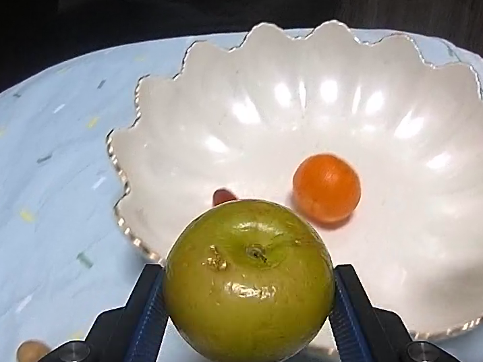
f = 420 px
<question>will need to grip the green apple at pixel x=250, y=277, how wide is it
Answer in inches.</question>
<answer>That'd be about 1.7 in.</answer>
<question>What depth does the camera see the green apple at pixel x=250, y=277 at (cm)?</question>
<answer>The depth is 9.6 cm.</answer>
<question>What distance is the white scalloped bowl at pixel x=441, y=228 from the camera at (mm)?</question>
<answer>I'd estimate 260 mm.</answer>
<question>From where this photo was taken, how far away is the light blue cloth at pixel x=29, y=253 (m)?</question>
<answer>The light blue cloth at pixel x=29, y=253 sits about 0.259 m away.</answer>
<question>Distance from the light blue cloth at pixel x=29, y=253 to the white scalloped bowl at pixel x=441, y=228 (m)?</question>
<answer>approx 0.285 m</answer>
